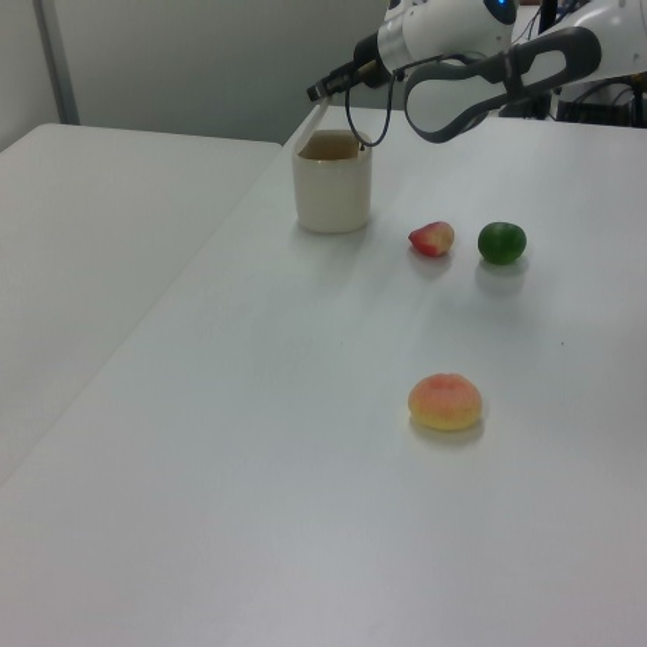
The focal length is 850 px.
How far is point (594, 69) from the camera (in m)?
0.989
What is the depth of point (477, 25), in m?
1.100
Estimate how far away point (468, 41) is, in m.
1.124
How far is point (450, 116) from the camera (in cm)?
108.8
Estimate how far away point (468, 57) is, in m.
1.127
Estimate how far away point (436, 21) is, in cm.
112.8
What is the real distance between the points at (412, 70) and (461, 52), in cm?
7.9
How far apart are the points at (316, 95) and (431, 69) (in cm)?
29.6
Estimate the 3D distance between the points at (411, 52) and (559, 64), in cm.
24.2
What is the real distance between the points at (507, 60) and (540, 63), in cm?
3.9
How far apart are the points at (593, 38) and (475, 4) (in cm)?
17.7
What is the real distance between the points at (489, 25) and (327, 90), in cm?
26.8
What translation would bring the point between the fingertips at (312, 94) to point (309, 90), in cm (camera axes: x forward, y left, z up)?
-1.0, 0.5, 0.4
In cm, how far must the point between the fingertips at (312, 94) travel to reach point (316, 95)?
2.5
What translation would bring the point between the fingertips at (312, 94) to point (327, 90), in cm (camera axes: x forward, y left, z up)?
-10.1, -1.8, -2.2
